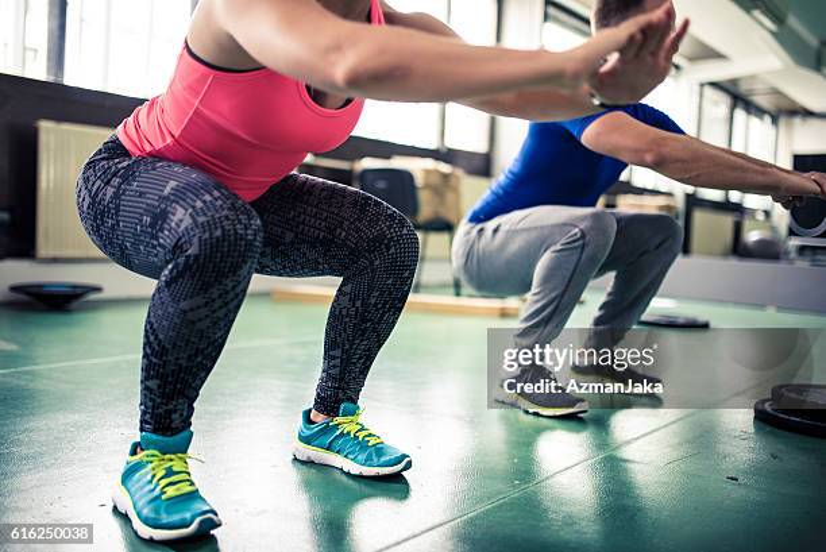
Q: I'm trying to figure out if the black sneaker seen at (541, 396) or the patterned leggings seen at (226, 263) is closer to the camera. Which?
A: The patterned leggings
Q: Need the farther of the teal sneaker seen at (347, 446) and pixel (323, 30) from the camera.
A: The teal sneaker seen at (347, 446)
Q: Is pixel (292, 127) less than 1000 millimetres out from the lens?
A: No
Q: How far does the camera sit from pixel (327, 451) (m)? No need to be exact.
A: Roughly 2.75 metres
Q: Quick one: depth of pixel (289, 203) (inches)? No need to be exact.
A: Roughly 106 inches
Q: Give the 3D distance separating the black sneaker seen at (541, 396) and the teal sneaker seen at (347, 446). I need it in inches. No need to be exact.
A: Roughly 32 inches
